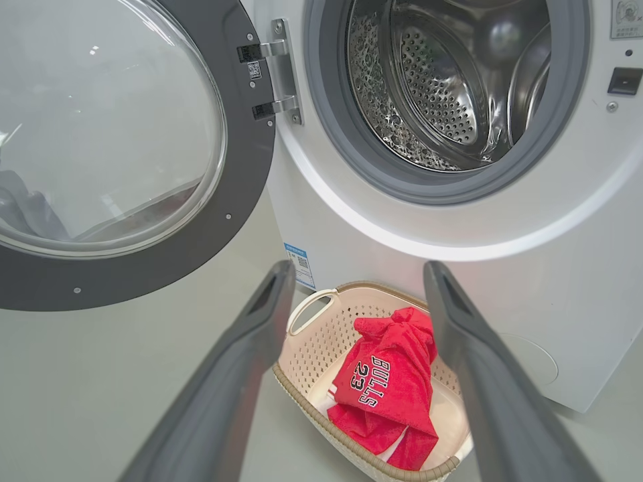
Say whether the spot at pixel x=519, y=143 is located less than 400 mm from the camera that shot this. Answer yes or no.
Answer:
Yes.
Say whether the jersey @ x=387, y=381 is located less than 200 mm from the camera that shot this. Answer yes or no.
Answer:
No.
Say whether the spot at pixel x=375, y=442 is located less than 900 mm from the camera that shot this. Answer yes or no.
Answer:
Yes.
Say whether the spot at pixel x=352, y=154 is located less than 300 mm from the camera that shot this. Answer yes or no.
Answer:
No.
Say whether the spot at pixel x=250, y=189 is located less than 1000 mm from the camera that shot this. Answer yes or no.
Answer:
Yes.
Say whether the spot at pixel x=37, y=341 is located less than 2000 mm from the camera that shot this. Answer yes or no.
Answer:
Yes.
